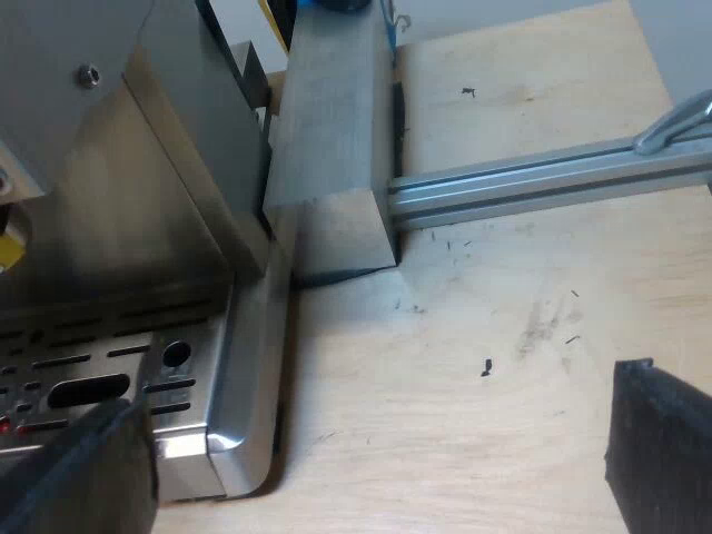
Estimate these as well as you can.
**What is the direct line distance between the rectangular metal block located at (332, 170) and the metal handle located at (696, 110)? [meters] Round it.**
0.26

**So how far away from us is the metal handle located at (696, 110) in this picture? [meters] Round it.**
0.48

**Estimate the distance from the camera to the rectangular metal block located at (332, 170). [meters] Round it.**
0.46

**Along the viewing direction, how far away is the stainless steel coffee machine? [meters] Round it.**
0.44

